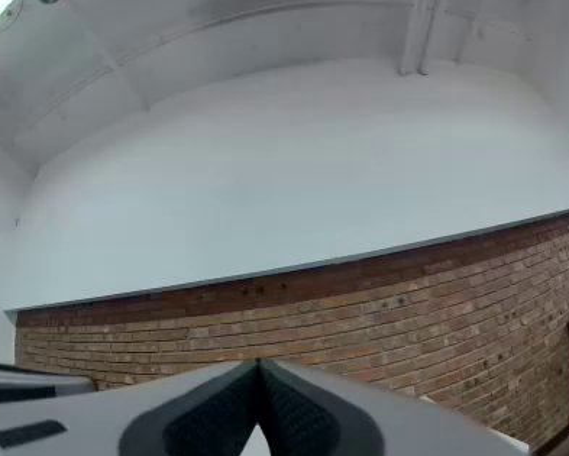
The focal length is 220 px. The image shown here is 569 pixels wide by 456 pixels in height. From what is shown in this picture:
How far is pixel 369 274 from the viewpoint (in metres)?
1.031

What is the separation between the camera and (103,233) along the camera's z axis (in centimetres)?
113.5

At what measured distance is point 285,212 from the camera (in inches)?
41.80

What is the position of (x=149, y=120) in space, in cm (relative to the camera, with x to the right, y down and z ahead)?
(-114.2, -97.0, 162.3)

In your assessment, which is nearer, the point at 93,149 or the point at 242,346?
the point at 242,346

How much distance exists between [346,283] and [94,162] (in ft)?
7.208

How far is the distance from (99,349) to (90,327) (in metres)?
0.170

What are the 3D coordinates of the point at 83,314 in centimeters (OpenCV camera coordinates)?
(-134.1, 55.9, 103.4)

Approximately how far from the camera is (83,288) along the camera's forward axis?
972mm

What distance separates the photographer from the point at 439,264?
1.018 metres

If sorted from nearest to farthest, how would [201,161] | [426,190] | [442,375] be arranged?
[442,375] < [426,190] < [201,161]

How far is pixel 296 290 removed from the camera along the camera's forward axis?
1.027 metres

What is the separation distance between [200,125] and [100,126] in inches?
51.93

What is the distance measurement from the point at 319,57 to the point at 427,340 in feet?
7.327

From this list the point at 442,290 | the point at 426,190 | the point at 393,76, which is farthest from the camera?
the point at 393,76

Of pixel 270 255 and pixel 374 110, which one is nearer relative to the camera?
pixel 270 255

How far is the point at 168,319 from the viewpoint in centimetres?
100.0

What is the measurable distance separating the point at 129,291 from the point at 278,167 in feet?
3.446

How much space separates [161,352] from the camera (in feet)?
3.015

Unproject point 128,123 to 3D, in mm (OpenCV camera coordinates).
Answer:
(-1432, -1028, 1680)

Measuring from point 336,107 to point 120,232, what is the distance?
5.262 ft

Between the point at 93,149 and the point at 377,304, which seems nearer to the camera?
the point at 377,304

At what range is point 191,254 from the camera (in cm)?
100.5
